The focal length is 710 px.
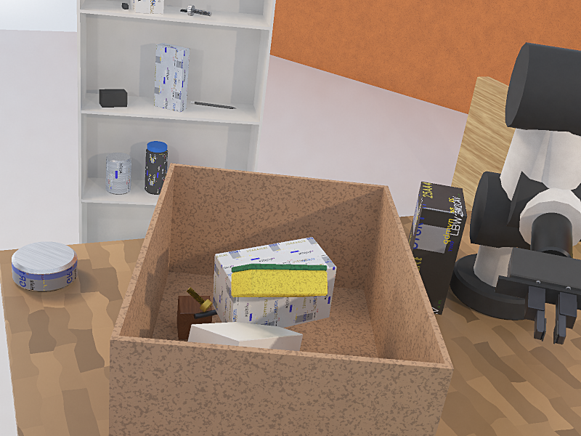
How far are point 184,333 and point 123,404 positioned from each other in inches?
9.92

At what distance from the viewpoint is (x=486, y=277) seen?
1046 millimetres

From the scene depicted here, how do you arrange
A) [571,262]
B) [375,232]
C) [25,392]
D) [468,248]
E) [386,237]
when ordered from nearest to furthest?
[25,392]
[571,262]
[386,237]
[375,232]
[468,248]

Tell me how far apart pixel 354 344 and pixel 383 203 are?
0.195 metres

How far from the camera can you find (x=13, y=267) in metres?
0.946

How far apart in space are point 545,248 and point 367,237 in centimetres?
24.8

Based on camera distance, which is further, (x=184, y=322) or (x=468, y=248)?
(x=468, y=248)

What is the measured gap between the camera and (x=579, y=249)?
1273 millimetres

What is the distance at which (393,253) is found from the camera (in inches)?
34.52

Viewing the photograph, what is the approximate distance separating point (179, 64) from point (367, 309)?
120.6 centimetres

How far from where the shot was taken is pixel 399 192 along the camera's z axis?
10.282ft

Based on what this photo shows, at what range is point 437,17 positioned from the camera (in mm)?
4309

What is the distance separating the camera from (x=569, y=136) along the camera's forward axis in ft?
2.952

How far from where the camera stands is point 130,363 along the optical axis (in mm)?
616

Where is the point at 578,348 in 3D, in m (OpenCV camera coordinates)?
(0.400, 0.181, 0.987)

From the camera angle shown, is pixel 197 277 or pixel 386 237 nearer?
pixel 386 237

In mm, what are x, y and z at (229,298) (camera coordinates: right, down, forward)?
(-68, 89, 792)

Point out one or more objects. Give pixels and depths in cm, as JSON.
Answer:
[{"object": "bolt", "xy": [200, 300], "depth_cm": 86.9}, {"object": "can", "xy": [44, 267], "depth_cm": 94.2}]
